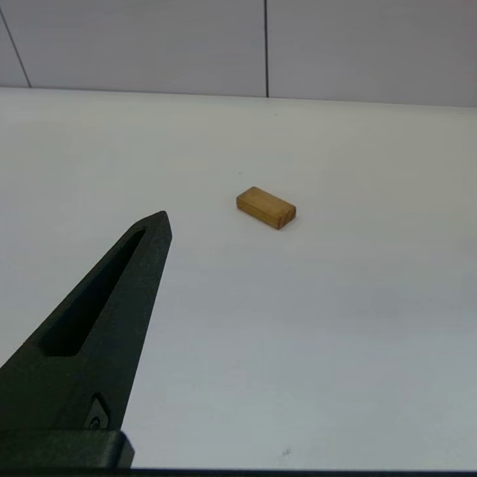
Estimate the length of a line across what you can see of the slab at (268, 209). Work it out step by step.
Real size ≈ 6.0 cm
Endpoints: (240, 195), (291, 220)
Apparent size = √((291 - 240)² + (220 - 195)²) = 57 px
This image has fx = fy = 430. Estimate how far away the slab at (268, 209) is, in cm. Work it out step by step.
Depth = focal length × real size / apparent size = 430 × 6.0 / 57 = 45.3 cm
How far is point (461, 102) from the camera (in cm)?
64.2
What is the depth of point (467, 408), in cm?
29.5
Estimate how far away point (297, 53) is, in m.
0.611
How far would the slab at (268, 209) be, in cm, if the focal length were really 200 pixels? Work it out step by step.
Depth = focal length × real size / apparent size = 200 × 6.0 / 57 = 21.1 cm
